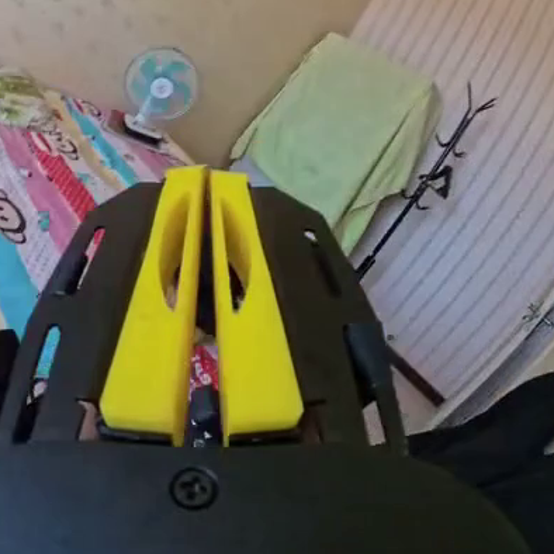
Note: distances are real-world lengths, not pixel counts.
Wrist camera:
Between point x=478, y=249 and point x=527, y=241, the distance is 0.32 m.
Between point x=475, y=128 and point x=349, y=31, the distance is 1.15 m.
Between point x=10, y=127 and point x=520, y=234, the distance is 2.68 m.
